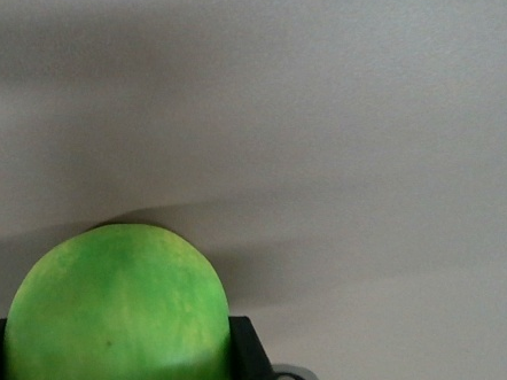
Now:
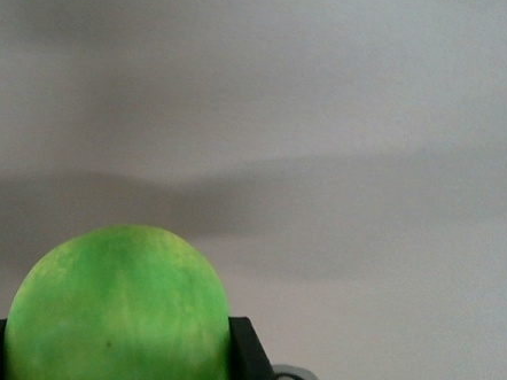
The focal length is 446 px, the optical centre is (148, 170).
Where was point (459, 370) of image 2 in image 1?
out of view
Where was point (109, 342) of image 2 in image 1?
moved
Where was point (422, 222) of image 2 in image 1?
[470, 178]
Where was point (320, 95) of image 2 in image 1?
[295, 3]
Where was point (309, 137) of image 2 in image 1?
[289, 70]
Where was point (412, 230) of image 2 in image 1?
[457, 192]
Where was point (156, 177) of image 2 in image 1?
[82, 159]
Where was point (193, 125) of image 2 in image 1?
[118, 75]
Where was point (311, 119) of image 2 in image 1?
[288, 43]
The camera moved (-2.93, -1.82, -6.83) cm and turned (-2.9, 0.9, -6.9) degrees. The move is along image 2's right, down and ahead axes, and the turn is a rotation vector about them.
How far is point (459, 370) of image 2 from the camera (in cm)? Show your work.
In image 1: out of view, so can't triangulate
Estimated depth ~ 28.6 cm
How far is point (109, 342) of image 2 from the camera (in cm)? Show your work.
In image 1: it moved, so can't triangulate
Estimated depth ~ 12.0 cm
